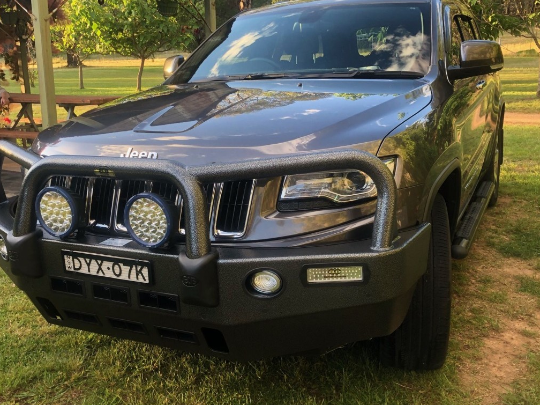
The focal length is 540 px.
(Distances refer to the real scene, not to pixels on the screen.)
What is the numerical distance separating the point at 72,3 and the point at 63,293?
2680 cm

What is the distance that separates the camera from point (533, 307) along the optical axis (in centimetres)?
328

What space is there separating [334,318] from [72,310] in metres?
1.11

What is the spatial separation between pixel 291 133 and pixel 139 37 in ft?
81.0

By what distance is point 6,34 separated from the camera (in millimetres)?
10028

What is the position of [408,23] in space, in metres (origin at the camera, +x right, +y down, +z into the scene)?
(0.81, -1.04, 3.14)

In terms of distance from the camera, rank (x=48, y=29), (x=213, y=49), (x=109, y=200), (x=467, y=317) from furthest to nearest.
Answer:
1. (x=48, y=29)
2. (x=213, y=49)
3. (x=467, y=317)
4. (x=109, y=200)

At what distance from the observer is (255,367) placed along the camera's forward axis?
2653mm

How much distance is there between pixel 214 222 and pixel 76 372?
1307mm

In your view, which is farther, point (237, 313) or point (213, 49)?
point (213, 49)

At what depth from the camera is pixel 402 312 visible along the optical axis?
1993 millimetres

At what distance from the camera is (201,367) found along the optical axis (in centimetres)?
269

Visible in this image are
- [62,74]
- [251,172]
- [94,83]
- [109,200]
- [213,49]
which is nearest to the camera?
[251,172]

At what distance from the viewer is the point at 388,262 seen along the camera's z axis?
1.78m

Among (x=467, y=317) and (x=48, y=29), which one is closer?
(x=467, y=317)

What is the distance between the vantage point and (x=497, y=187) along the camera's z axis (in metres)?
5.36

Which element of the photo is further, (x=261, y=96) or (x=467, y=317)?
(x=467, y=317)

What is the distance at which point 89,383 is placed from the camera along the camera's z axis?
2611 mm

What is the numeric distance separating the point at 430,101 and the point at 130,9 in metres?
23.4

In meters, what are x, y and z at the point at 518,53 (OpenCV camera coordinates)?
(15.75, -9.43, 34.11)

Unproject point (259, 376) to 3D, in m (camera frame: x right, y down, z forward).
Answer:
(-0.05, 0.83, 2.58)

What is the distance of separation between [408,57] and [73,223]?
198cm

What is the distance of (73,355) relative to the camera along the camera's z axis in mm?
2825
